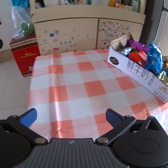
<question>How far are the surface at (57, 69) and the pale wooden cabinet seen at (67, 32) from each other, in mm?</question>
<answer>Best guess: 177 mm.</answer>
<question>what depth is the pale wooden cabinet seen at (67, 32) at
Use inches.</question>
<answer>About 16.0 in.</answer>
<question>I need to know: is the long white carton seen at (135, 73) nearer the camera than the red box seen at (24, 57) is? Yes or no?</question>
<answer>yes</answer>
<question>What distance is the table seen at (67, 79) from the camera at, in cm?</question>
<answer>Maybe 31.4 cm.</answer>
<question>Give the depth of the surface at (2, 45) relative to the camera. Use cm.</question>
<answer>75.1 cm from the camera.</answer>
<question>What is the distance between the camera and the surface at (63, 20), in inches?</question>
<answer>Its depth is about 14.4 in.</answer>
